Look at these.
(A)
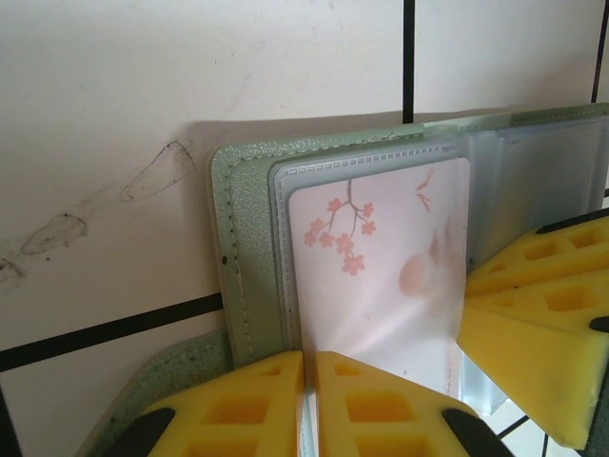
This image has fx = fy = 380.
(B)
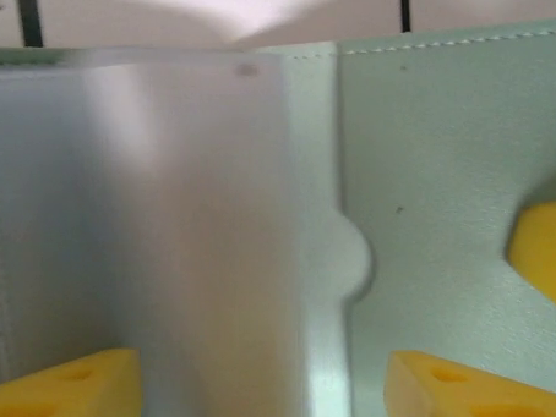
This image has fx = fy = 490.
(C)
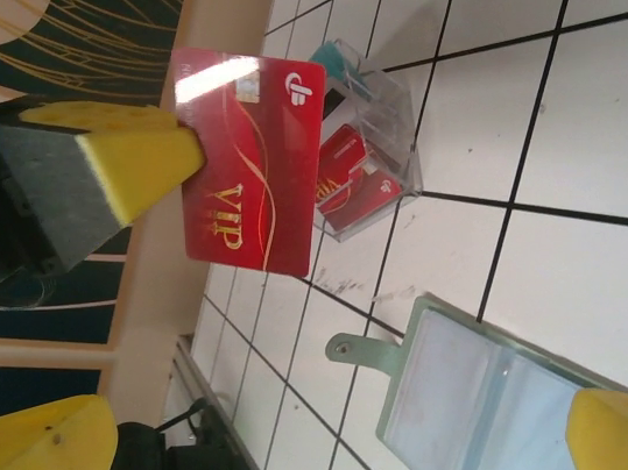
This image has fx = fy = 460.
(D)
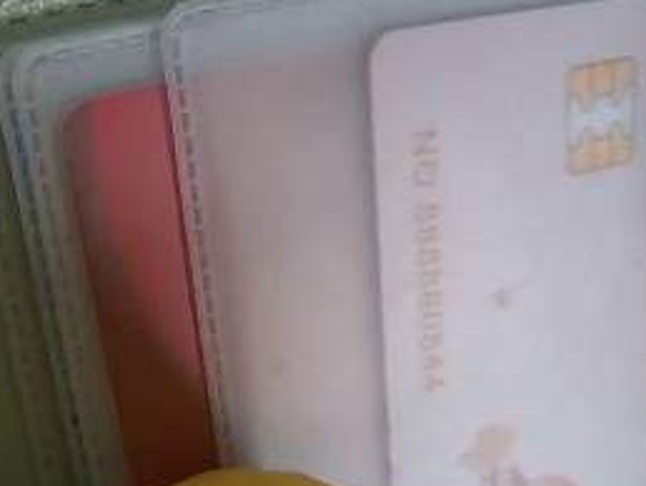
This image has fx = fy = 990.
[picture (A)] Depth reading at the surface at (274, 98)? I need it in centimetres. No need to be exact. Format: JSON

{"answer_cm": 8}

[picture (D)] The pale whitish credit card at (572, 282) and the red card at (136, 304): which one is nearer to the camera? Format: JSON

{"answer": "red card"}

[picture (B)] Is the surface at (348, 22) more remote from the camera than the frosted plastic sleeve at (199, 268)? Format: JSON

{"answer": true}

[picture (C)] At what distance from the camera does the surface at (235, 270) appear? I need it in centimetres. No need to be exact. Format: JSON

{"answer_cm": 61}

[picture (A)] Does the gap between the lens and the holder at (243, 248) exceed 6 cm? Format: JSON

{"answer": true}

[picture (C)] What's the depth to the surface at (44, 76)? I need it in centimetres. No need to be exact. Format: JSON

{"answer_cm": 64}

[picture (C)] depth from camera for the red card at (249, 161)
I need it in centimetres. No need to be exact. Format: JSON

{"answer_cm": 17}

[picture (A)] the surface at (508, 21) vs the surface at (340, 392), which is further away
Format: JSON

{"answer": "surface at (508, 21)"}

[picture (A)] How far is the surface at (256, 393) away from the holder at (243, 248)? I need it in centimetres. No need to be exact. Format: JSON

{"answer_cm": 3}

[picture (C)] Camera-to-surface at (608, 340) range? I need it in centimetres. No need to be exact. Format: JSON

{"answer_cm": 20}

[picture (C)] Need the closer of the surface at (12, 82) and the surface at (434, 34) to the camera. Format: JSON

{"answer": "surface at (434, 34)"}

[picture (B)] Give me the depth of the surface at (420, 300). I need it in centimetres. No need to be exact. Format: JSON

{"answer_cm": 12}

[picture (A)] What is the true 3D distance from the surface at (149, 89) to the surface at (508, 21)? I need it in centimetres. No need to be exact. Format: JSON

{"answer_cm": 11}

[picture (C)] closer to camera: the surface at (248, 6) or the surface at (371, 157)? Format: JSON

{"answer": "surface at (371, 157)"}

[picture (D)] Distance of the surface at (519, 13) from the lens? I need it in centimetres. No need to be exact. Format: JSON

{"answer_cm": 10}

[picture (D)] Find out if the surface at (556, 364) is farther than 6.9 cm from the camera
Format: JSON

{"answer": true}

